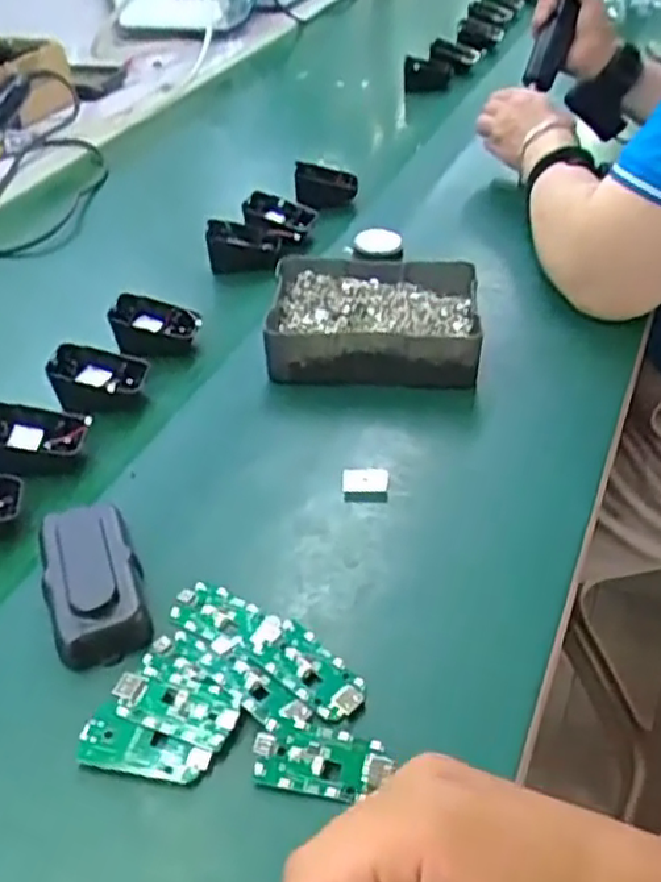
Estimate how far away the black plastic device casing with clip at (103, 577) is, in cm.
48.1
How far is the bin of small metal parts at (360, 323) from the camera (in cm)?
67.1
